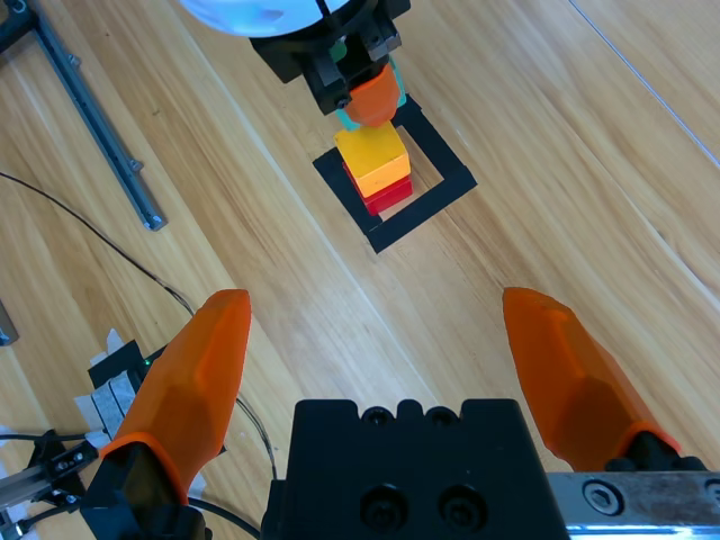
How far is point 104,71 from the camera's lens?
0.435 m

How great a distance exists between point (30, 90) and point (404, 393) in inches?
18.82

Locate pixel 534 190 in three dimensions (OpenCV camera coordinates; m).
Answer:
(0.143, -0.072, 0.358)

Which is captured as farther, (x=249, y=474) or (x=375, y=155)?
(x=249, y=474)

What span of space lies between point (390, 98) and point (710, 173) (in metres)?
0.280

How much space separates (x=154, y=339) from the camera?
0.400 metres

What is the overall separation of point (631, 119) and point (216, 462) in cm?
44.9

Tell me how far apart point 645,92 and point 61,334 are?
55.6 centimetres

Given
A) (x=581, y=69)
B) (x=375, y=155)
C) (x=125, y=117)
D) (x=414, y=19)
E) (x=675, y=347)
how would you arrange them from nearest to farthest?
(x=375, y=155) → (x=675, y=347) → (x=581, y=69) → (x=414, y=19) → (x=125, y=117)

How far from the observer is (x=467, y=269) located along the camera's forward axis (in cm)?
36.2

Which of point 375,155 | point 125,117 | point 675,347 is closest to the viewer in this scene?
point 375,155

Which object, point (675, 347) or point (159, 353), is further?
point (159, 353)

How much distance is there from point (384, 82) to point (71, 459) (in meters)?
0.412

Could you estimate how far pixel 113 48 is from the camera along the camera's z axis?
0.436m

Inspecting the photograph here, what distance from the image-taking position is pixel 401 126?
38.2 cm

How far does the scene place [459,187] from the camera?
0.369 metres

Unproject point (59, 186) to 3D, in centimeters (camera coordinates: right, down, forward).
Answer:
(-29.7, -9.2, 43.1)

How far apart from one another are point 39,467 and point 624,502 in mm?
454

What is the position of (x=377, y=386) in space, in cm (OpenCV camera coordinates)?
(1.5, 8.8, 36.4)

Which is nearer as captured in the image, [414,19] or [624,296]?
[624,296]

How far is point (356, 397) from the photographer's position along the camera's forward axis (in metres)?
0.366

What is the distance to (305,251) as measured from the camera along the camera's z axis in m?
0.385

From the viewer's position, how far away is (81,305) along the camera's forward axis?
415 millimetres
